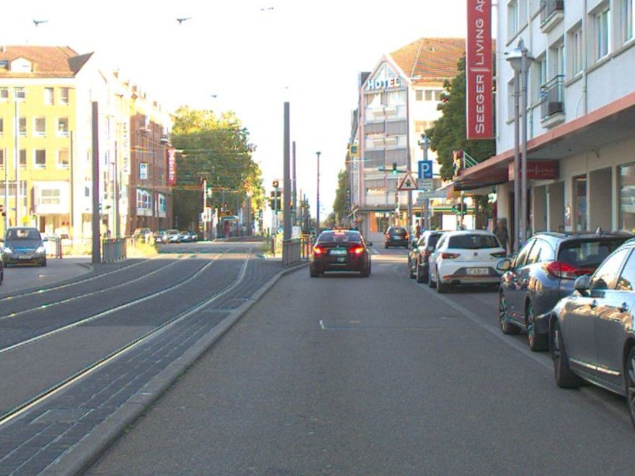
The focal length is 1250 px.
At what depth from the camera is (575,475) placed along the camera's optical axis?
25.8 ft

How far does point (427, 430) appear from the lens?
967 centimetres

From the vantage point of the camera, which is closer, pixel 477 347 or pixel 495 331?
pixel 477 347

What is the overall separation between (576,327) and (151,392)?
13.2 ft

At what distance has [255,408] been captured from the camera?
10.8 metres

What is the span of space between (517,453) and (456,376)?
15.1 feet

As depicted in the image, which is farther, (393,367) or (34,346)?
(34,346)

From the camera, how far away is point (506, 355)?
15.5 m

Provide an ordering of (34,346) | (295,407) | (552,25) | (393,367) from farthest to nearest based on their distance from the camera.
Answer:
(552,25) → (34,346) → (393,367) → (295,407)

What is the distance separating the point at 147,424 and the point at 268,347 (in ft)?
21.7

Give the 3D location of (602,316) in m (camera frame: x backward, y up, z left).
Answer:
(-10.67, -0.65, -2.46)

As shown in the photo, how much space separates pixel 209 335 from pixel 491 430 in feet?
26.7

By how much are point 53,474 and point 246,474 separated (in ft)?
4.09

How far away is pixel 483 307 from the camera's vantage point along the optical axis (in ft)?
80.9

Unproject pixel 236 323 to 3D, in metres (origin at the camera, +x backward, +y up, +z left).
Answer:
(-20.43, -1.33, 1.31)

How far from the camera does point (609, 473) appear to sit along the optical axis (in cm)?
790

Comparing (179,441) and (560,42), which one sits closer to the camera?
(179,441)

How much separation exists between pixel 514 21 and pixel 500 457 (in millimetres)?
40387

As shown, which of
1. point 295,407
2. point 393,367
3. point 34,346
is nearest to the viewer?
point 295,407

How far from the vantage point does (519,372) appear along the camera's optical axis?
45.0ft

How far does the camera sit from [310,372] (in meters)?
13.7

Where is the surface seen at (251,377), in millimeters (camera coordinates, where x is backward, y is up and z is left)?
(-13214, -1405, 686)

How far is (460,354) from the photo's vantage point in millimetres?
15686
